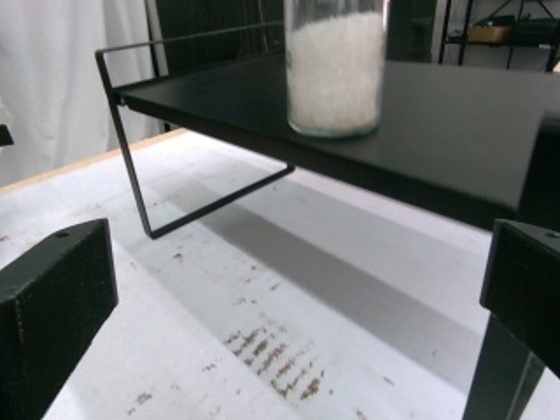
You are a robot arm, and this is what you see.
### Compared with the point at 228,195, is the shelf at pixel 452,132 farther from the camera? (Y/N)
N

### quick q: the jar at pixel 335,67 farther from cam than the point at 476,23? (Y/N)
N

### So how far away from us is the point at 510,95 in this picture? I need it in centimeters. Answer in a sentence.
The point at 510,95 is at a depth of 22.9 cm.

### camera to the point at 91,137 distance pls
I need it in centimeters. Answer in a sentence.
Looking through the camera, the point at 91,137 is about 166.5 cm away.

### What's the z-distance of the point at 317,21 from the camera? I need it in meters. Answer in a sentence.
The point at 317,21 appears at a camera distance of 0.160 m.

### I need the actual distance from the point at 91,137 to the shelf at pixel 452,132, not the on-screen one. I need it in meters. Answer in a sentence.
In the real scene, the point at 91,137 and the shelf at pixel 452,132 are separated by 1.774 m, point to point.

